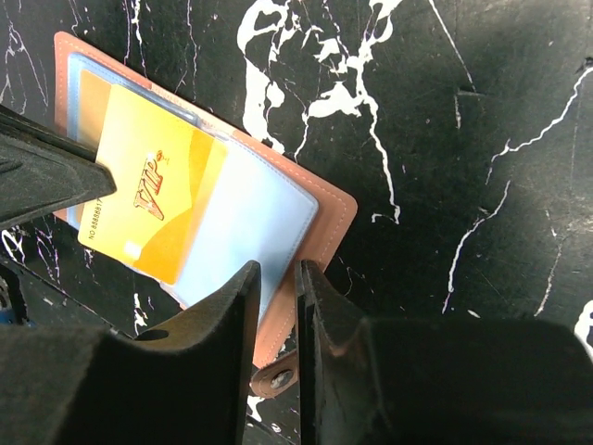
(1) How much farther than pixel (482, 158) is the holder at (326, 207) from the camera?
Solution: 3.0 centimetres
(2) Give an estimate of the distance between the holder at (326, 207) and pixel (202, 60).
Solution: 7.5 centimetres
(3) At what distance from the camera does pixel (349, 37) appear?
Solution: 11.5 centimetres
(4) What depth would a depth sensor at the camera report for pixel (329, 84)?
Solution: 12.3 centimetres
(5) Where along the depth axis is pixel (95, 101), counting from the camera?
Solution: 16.5 centimetres
